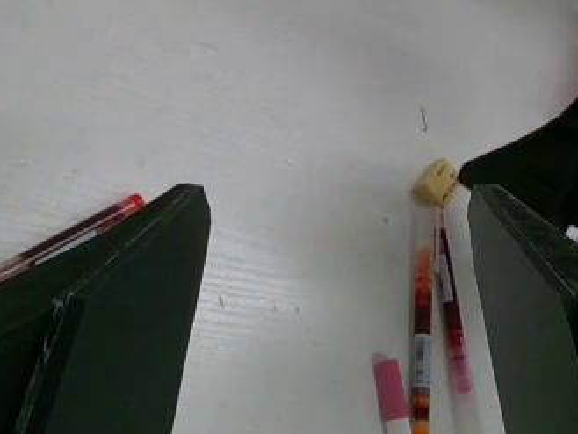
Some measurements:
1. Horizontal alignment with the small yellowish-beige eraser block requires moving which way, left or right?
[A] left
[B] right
[B] right
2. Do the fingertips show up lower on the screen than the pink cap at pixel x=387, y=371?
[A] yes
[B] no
[B] no
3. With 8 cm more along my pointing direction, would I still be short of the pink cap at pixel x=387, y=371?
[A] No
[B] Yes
[A] No
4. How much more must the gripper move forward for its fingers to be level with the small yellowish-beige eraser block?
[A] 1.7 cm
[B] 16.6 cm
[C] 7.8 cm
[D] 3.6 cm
[B] 16.6 cm
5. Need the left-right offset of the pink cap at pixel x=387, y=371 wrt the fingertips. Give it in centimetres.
1.9 cm to the right.
